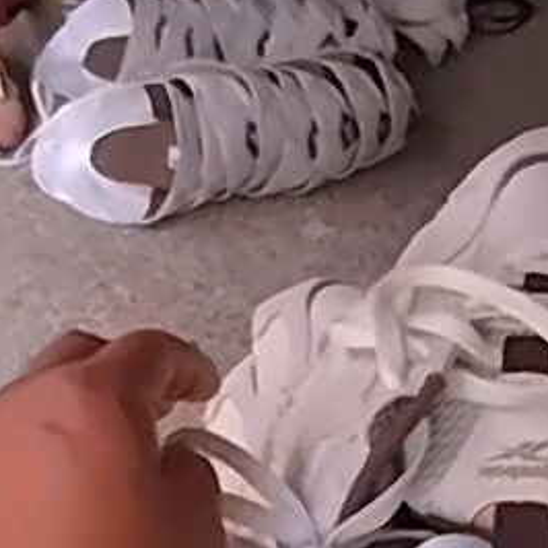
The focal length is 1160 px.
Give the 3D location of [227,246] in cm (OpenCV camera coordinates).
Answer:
(-5.4, -3.2, 133.3)

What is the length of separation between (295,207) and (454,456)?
1.047 m

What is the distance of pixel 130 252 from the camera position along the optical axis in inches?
51.73

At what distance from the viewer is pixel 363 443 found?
1.126 feet

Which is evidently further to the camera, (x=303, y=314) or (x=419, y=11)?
(x=419, y=11)

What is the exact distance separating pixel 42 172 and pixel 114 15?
0.920 ft

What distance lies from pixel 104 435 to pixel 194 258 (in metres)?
1.020

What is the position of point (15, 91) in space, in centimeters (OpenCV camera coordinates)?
(-33.1, -23.3, 145.4)

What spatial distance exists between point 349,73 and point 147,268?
338mm

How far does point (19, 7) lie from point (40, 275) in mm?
447

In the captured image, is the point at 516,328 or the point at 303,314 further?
the point at 303,314

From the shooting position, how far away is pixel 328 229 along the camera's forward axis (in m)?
1.352

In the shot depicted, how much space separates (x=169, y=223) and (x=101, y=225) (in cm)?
7.9

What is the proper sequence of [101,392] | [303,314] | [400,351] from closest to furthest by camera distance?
[101,392], [400,351], [303,314]

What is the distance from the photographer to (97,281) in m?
1.280

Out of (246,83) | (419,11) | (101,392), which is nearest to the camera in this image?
(101,392)

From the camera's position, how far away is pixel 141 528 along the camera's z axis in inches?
11.57

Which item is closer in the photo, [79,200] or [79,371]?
[79,371]

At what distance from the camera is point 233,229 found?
1351 mm

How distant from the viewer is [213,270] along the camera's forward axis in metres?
1.301

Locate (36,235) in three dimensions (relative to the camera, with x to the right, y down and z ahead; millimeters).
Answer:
(-275, -44, 1325)

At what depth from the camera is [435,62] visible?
63.41 inches

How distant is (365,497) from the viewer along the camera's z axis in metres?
0.349
